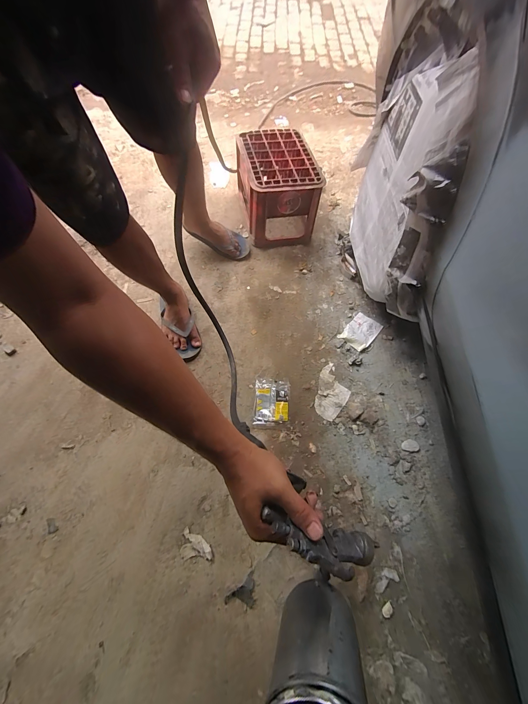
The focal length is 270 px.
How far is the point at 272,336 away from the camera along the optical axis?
3.189 feet

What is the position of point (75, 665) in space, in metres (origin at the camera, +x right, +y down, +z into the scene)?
(-0.412, 0.685, 0.596)

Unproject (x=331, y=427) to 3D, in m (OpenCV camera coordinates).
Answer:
(0.207, 0.233, 0.841)

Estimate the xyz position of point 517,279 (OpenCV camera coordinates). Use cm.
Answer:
(37.0, -10.5, 39.7)

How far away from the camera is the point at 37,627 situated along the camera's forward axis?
625mm

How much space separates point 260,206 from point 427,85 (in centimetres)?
54.2

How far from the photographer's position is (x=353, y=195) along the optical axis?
1.335m

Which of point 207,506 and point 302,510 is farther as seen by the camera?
point 207,506

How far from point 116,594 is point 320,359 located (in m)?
0.828

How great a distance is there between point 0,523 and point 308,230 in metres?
1.393

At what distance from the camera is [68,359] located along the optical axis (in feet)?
0.916

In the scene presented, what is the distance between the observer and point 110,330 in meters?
0.287

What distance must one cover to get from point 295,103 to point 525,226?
81.89 inches

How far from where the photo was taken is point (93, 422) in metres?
0.829

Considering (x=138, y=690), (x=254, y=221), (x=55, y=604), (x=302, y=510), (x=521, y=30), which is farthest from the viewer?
(x=254, y=221)

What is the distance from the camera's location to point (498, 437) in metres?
0.406

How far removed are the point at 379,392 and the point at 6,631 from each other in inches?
44.48

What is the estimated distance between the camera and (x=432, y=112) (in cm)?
63.3

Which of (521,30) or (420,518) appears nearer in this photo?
(521,30)

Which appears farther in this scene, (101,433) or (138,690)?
(101,433)

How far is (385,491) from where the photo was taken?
0.770 meters

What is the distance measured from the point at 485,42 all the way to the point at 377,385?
0.775 meters

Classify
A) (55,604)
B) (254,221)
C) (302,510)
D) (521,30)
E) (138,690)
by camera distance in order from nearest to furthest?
(302,510) → (521,30) → (138,690) → (55,604) → (254,221)
